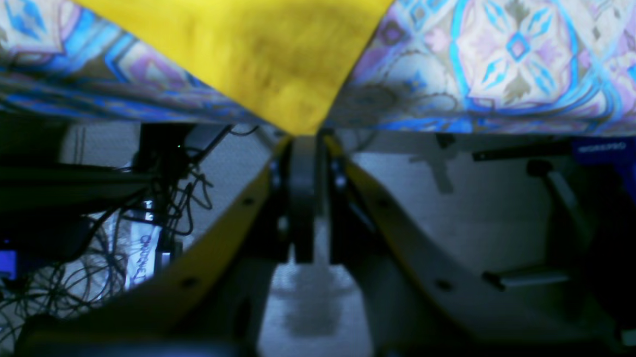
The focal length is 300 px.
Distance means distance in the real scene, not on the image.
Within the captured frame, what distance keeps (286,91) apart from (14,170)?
1.007 ft

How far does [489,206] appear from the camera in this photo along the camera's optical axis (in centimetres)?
101.8

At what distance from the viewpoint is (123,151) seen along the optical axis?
0.77 metres

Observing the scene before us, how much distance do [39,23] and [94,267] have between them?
0.78 meters

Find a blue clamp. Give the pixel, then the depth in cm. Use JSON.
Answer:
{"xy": [619, 158], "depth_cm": 27.4}

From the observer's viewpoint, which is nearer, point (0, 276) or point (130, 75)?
point (130, 75)

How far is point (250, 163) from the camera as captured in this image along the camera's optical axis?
844 mm

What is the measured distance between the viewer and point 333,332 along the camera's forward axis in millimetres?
881

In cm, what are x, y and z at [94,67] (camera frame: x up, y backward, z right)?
(4.7, -12.3, -9.5)

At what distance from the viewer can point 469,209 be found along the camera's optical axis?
1.00m

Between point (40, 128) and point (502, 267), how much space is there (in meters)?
1.42

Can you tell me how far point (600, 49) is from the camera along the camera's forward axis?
0.599 ft

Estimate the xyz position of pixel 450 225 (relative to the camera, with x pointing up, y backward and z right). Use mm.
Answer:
(-152, -979, 431)

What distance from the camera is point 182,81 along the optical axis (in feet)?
0.44

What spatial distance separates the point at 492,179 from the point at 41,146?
4.328ft

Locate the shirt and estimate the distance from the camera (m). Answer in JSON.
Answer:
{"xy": [248, 49], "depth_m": 0.128}

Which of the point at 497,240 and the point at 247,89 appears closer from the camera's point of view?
the point at 247,89

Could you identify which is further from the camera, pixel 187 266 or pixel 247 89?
pixel 247 89

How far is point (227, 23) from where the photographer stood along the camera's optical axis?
4.92 inches
